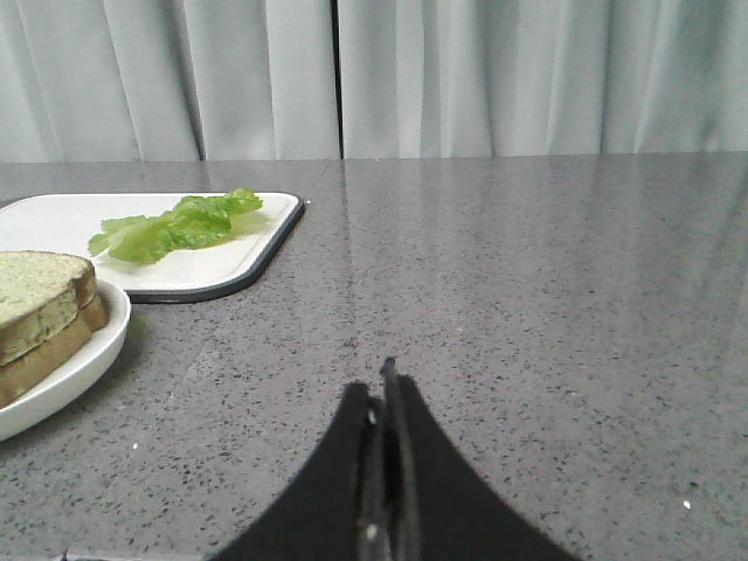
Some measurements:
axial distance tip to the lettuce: 0.36 meters.
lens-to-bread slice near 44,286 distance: 0.32 meters.
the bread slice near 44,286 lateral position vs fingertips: Left 0.19 meters.
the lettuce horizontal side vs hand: Left.
